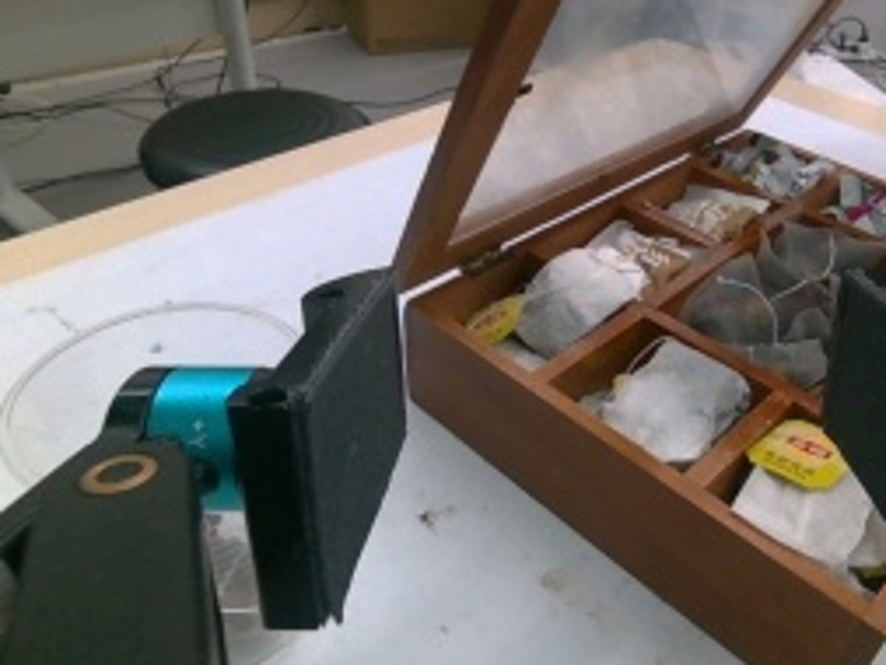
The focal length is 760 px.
(1) Would a 0.07 m slot accommodate the tea bag near (x=681, y=397) widthwise?
Solution: yes
(2) I'm wondering whether the yellow label near (x=793, y=453) is less wide than 0.01 m.
Solution: no
(3) what is distance of the tea bag near (x=681, y=397) to the camera
Solution: around 0.259 m
(4) How long would a straight line from the tea bag near (x=681, y=397) to the yellow label near (x=793, y=453) be?
Solution: around 0.040 m
